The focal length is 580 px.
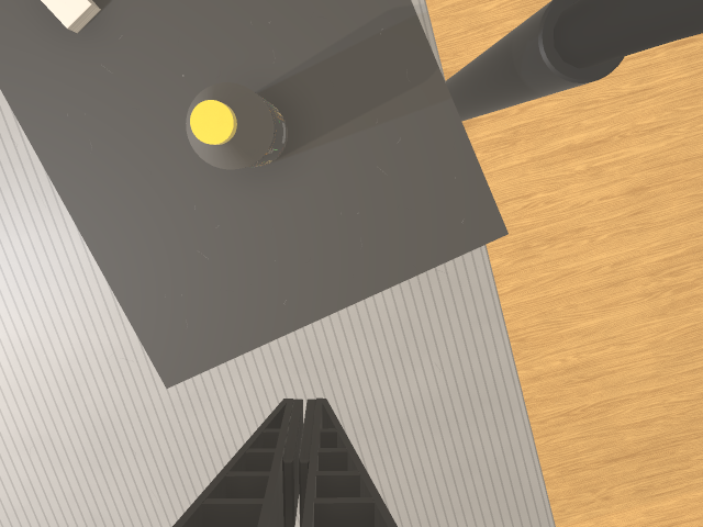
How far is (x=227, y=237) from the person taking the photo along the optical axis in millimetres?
610

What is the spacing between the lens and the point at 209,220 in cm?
60.6

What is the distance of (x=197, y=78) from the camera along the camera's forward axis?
1.906ft

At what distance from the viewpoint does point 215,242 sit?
61.1cm

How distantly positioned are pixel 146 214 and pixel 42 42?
193 mm

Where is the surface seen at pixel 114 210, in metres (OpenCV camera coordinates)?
(-0.245, -0.055, 0.604)

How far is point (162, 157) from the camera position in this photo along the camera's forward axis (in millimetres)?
595

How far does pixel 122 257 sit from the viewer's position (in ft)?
2.010

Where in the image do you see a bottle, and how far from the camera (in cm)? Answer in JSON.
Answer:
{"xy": [241, 127], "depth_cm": 42.8}

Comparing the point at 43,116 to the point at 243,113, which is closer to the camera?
the point at 243,113

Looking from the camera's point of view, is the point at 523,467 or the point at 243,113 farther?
the point at 523,467

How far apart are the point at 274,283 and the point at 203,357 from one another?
113 millimetres

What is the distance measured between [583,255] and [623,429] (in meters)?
0.449

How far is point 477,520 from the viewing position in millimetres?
672

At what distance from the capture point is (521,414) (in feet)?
2.129

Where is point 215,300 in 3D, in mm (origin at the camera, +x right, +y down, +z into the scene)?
(-145, 39, 622)

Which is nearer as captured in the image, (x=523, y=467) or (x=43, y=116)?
(x=43, y=116)

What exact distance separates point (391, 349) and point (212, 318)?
0.642 feet
